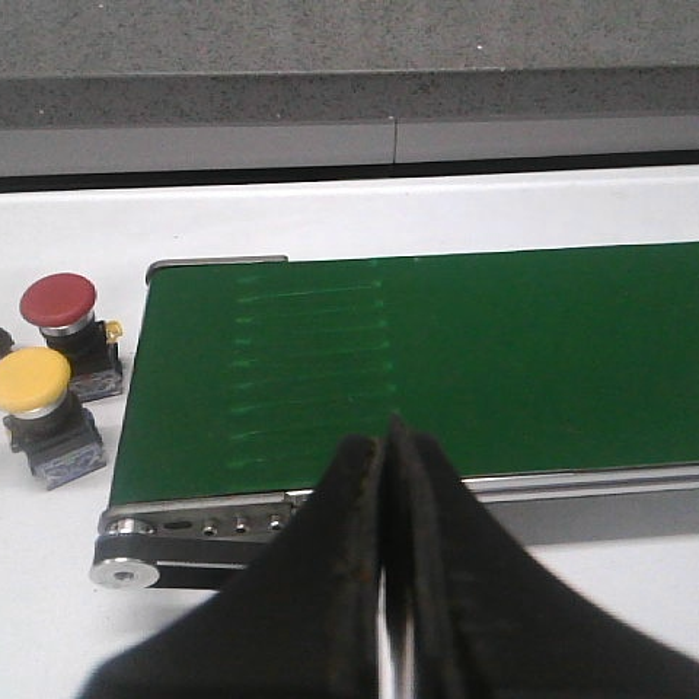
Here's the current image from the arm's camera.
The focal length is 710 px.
The estimated distance from the yellow button at [28, 379] to the green conveyor belt at [634, 356] is 11.8 inches.
The red button at [57, 299] is roughly 1.5 inches across.
